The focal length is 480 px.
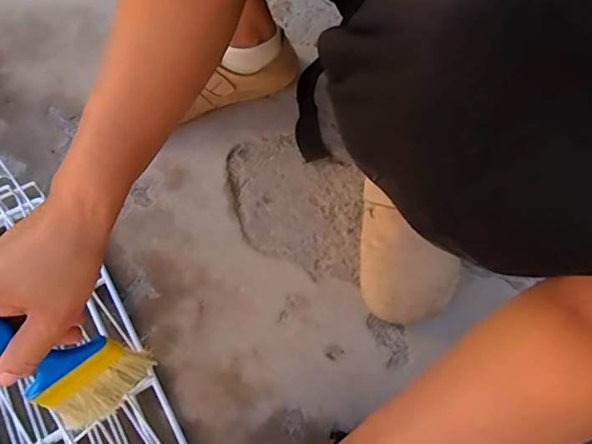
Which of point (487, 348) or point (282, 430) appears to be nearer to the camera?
point (487, 348)

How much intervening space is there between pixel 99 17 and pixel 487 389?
2.169ft

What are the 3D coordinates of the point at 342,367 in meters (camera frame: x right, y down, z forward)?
(0.045, 0.145, 0.490)

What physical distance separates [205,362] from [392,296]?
19.6cm

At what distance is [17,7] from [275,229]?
1.688ft

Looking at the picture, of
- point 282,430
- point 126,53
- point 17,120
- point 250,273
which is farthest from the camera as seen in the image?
point 17,120

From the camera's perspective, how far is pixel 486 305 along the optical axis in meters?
0.527

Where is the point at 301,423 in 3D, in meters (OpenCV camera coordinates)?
(0.003, 0.192, 0.467)

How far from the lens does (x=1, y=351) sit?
0.295 m

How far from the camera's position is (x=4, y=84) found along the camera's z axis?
594 millimetres

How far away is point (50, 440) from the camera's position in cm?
42.3

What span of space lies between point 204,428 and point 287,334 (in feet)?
0.393

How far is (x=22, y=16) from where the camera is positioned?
0.651m

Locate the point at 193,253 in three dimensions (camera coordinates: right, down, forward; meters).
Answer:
(-0.113, 0.034, 0.514)

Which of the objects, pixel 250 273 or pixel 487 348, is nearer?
pixel 487 348

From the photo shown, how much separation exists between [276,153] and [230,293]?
0.610 ft

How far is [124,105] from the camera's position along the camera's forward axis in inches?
11.73

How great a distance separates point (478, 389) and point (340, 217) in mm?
292

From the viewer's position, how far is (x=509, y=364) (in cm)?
28.7

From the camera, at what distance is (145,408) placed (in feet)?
1.472

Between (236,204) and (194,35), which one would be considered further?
(236,204)

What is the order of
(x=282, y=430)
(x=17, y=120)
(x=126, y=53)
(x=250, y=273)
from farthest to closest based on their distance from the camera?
(x=17, y=120) > (x=250, y=273) > (x=282, y=430) > (x=126, y=53)

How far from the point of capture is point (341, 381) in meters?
0.485
